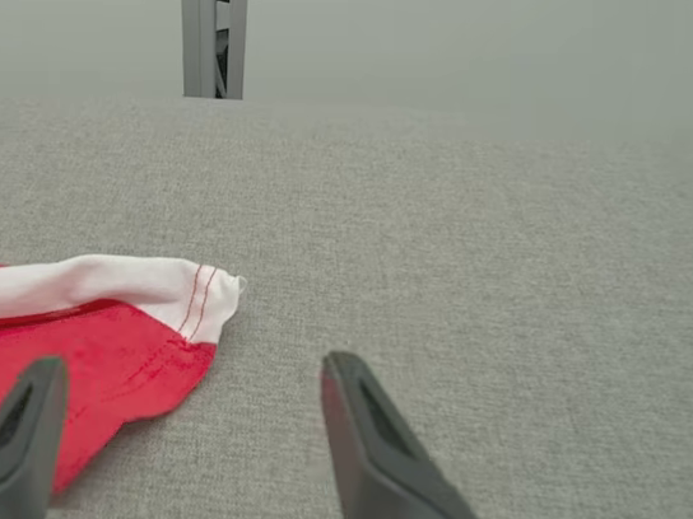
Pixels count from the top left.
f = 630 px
camera distance difference pixel (x=294, y=148) vs pixel (x=403, y=294) - 9.4 cm
measured depth of pixel (x=54, y=186) - 26.7 cm
distance from camera to pixel (x=249, y=29) - 62.8 cm
camera depth of pixel (x=3, y=20) - 58.3 cm
depth at pixel (x=449, y=155) - 35.4 cm
